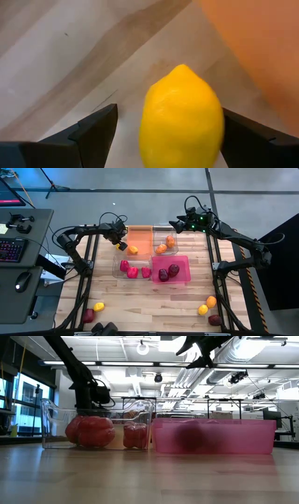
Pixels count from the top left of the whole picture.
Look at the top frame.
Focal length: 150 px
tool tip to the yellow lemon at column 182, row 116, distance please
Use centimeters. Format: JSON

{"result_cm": 3.9}

